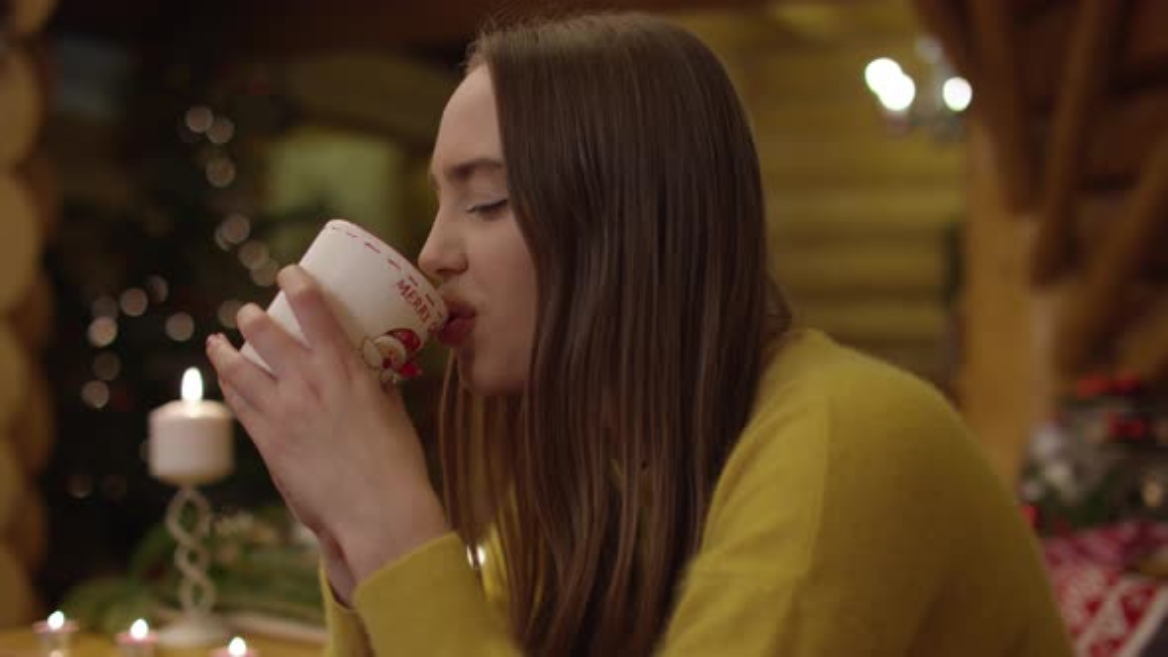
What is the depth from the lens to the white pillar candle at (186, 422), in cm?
164.7
